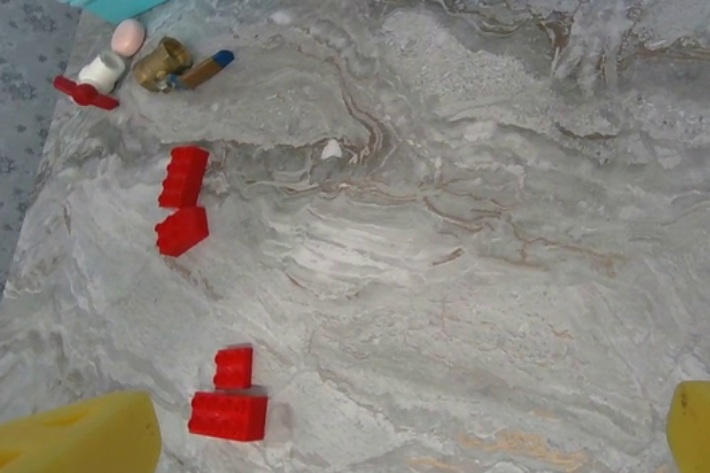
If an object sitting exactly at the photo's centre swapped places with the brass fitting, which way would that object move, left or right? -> left
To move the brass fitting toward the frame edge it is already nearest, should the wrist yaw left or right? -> right
